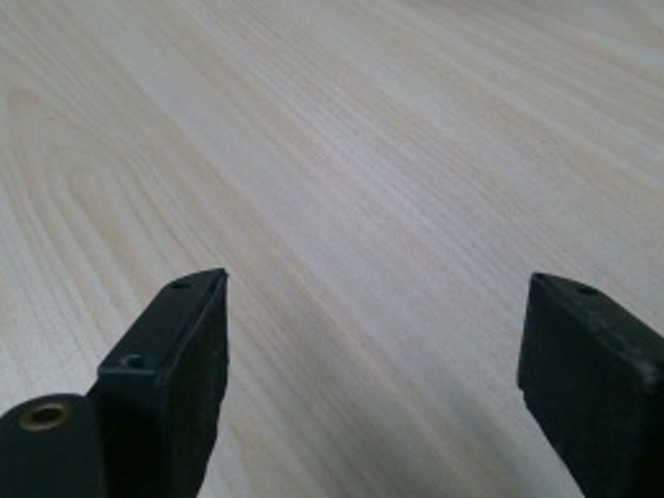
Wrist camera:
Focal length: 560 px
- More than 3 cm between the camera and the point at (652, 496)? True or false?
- true
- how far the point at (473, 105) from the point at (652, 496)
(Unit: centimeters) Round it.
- 13 cm
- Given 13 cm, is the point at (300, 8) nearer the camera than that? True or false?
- false
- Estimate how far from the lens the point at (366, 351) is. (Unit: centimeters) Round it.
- 14 cm
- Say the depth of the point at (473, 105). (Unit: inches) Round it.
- 7 in
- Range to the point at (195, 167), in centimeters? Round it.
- 17 cm
